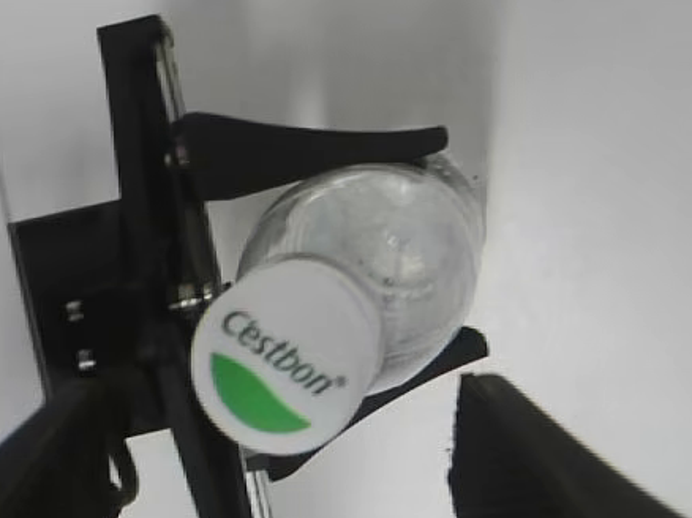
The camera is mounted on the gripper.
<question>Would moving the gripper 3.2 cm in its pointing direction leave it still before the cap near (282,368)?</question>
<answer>No.</answer>
